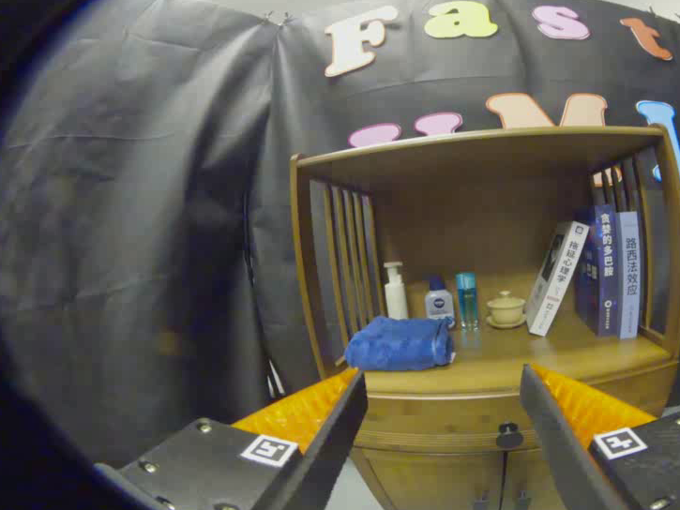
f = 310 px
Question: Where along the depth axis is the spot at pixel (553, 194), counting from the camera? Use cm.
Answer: 56.4

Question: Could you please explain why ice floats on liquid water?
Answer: Ice floats because it is less dense than liquid water.

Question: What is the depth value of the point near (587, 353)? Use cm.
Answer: 33.5

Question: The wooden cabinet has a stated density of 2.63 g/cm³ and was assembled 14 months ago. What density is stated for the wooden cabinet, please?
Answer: 2.63 g/cm³

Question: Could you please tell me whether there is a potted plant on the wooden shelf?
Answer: No, there isn't.

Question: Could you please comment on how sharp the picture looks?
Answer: The picture is somewhat soft and grainy, though the main objects are still easy to make out.

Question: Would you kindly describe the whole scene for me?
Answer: A wooden cabinet with an open shelf stands in front of black sheeting decorated with colourful letters. The shelf holds a blue towel, several bottles, a small lidded cup and some books. Two gripper fingers with orange pads reach in from the bottom of the view.

